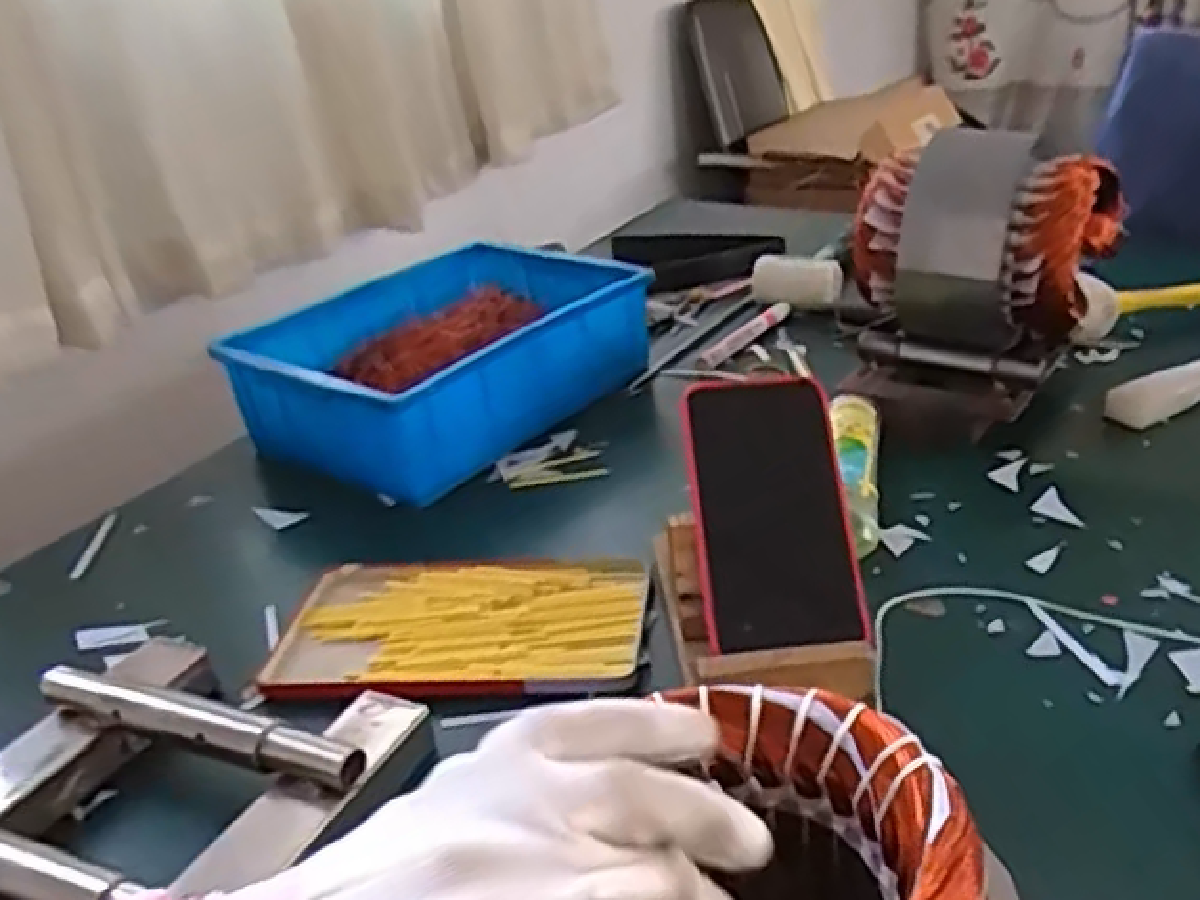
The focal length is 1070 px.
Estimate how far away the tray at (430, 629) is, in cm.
59.9
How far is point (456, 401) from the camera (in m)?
0.780
